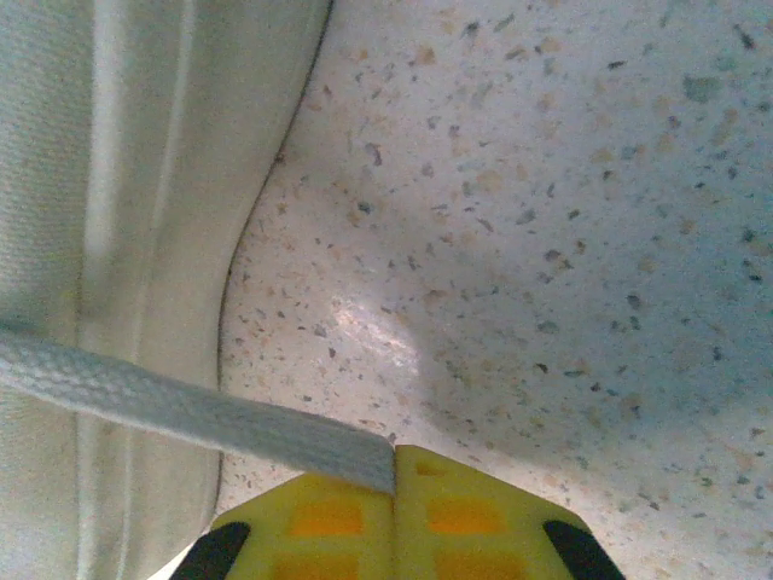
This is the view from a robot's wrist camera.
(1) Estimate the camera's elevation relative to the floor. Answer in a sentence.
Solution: The camera is 8.5 cm above the floor.
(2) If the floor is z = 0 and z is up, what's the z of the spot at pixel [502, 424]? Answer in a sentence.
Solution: The spot at pixel [502, 424] is 0.0 cm above the floor.
